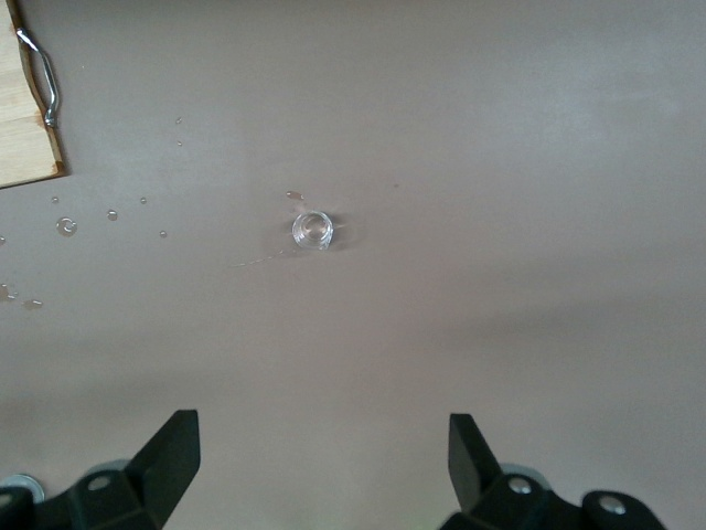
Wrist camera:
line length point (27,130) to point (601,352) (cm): 83.1
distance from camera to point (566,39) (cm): 54.2
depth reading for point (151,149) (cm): 55.8
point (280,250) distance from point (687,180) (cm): 56.1
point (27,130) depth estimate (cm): 53.6
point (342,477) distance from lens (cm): 64.3
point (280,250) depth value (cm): 58.3
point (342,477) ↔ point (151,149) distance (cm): 54.0
